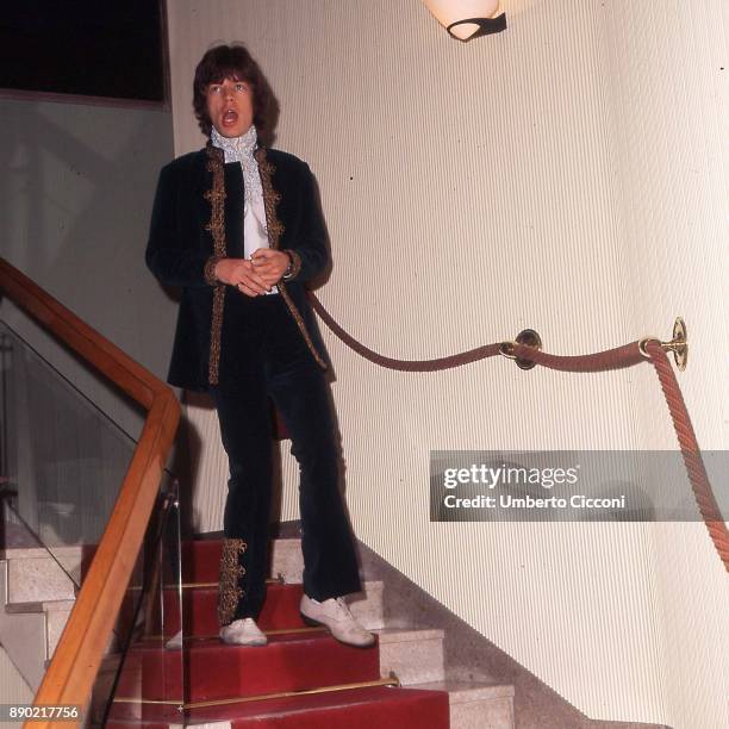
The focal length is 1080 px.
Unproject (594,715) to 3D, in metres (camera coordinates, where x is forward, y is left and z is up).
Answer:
(2.48, -0.53, -0.81)

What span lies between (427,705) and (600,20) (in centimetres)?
168

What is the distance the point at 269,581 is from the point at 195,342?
2.57 feet

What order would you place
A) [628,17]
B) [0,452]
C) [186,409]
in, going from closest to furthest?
[628,17] < [0,452] < [186,409]

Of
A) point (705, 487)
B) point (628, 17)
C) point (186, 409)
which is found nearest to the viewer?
point (705, 487)

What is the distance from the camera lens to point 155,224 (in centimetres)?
290

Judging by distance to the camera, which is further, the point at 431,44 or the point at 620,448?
the point at 431,44

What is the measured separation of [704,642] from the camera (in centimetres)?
209

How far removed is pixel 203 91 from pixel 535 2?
3.02ft

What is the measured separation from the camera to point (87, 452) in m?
2.55

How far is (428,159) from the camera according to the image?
314cm

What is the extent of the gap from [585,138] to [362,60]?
1.11 meters

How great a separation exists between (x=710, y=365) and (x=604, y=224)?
1.94ft

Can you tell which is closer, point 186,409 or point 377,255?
point 377,255

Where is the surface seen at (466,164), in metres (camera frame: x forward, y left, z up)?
(2.98, -0.28, 0.55)

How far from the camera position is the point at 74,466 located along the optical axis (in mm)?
2619

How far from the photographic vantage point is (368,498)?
3.30m

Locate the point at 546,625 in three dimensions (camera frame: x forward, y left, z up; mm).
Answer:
(2635, -444, -638)

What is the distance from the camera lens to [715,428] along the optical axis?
2.04m

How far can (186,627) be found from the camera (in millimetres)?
2809

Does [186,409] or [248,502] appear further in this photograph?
[186,409]

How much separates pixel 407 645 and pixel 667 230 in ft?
4.40

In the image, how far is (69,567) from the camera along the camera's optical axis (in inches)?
97.6
